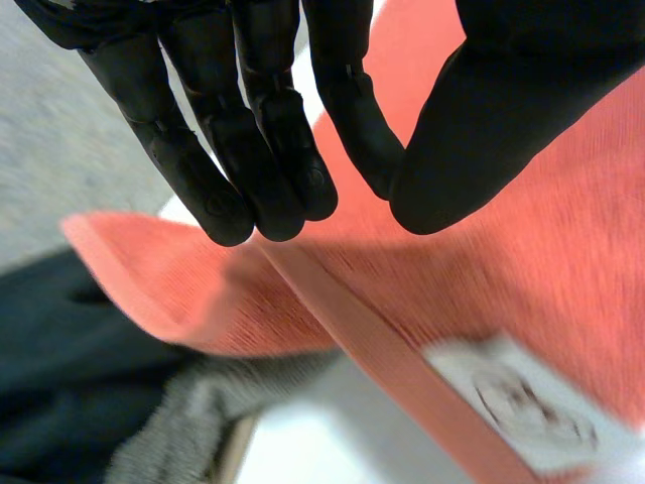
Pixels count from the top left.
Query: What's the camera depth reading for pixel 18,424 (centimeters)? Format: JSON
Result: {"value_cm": 17.6}
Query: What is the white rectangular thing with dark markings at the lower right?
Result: A fabric label or tag
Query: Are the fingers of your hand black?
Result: Yes, they're black.
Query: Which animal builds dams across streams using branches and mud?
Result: Beavers build dams across streams using branches and mud.
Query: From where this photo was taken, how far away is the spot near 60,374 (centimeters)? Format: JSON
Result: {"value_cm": 17.6}
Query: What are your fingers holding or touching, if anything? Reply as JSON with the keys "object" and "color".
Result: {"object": "cloth", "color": "orange-red"}
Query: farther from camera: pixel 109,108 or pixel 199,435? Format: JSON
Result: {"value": "pixel 109,108"}
